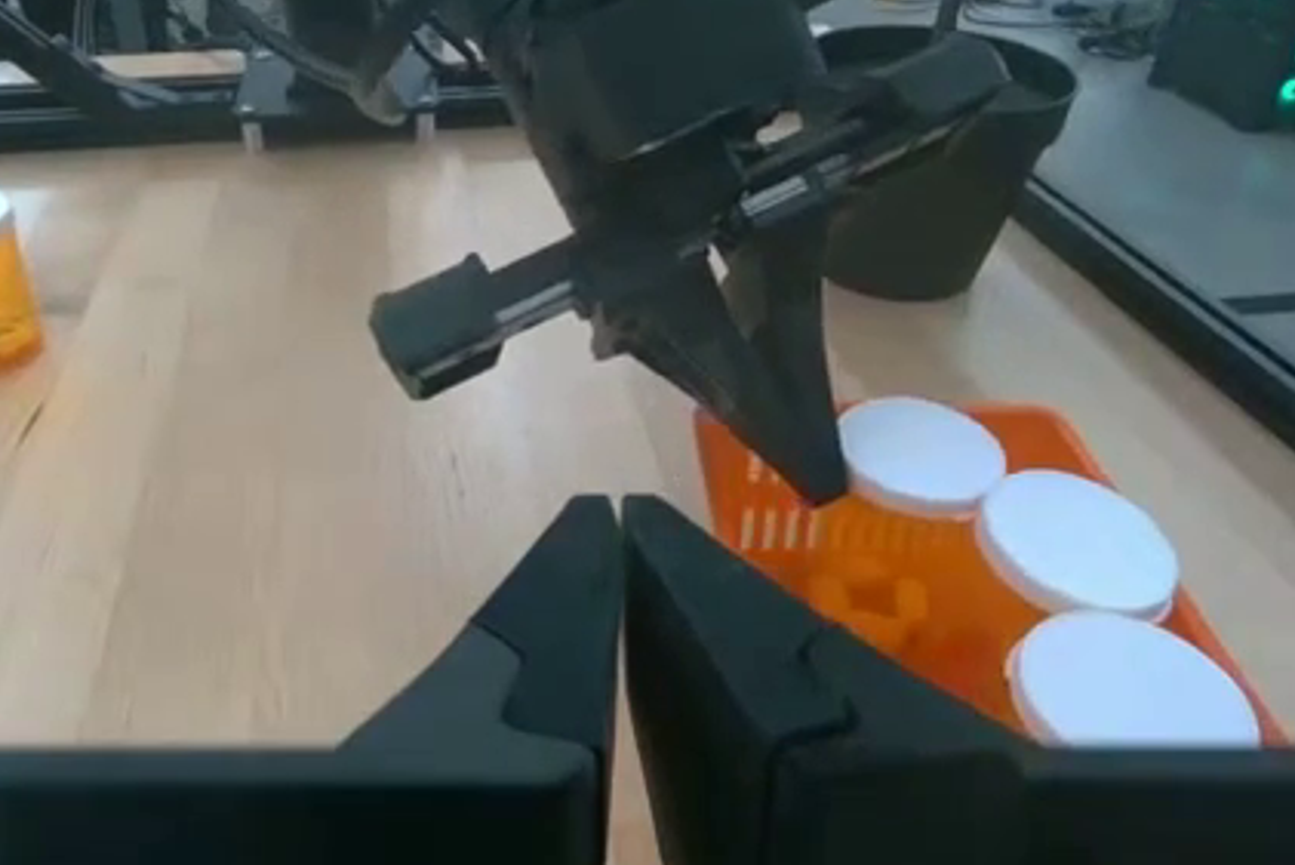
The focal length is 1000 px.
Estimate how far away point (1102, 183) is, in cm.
263.1
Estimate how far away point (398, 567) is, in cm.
32.5
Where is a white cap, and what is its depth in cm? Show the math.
Pixel: (1118, 684)
Edge pixels: (1010, 676), (1237, 683)
Size in pixels = √((1237 − 1010)² + (683 − 676)²) = 227 px
Physical size ≈ 4.9 cm
Depth = focal length × physical size ÷ size in pixels = 1000 × 4.9 ÷ 227 = 21.6 cm
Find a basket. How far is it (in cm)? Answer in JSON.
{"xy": [773, 531], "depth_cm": 31.0}
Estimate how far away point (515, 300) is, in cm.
27.4
